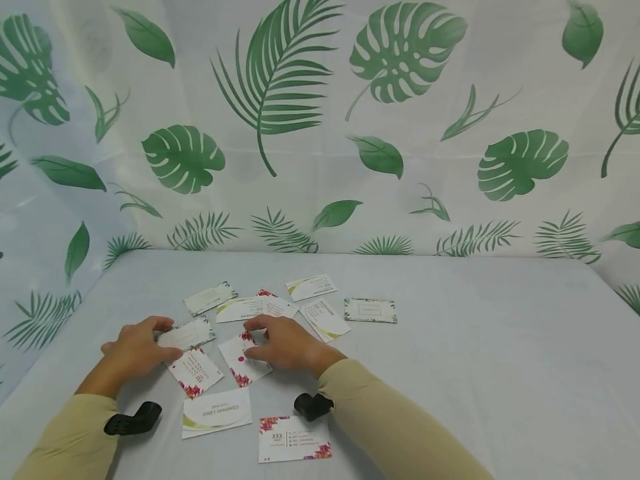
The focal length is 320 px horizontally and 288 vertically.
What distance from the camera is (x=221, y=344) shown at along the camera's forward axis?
0.518 meters

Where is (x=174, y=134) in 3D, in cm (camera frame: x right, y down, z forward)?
(-25.3, -20.2, 54.8)

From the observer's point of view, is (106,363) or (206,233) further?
(206,233)

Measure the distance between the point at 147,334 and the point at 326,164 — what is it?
16.38 inches

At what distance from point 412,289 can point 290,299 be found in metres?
0.235

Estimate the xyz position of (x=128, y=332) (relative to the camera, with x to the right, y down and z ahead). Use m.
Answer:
(-0.277, 0.149, 0.456)

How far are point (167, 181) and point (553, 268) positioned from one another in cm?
81.5

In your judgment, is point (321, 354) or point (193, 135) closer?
point (321, 354)

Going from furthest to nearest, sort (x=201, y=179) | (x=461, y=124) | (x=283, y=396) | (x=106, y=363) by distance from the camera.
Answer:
(x=201, y=179) → (x=461, y=124) → (x=283, y=396) → (x=106, y=363)

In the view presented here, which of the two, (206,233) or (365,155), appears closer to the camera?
(365,155)

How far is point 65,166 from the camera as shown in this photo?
47.8 centimetres

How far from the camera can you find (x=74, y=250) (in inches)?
20.99

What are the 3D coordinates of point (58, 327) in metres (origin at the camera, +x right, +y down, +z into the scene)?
(-0.446, 0.165, 0.531)

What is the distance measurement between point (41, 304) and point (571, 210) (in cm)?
94.8

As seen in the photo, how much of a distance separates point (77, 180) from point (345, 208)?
18.14 inches

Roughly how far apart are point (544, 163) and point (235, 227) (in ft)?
1.940

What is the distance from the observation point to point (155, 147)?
560 mm

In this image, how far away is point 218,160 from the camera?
59.0 cm

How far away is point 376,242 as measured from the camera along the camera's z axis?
696 mm

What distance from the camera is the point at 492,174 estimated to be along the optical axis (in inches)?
22.60

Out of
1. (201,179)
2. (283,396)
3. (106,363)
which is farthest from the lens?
(201,179)

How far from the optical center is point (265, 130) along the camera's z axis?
21.23 inches

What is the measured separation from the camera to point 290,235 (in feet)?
2.299
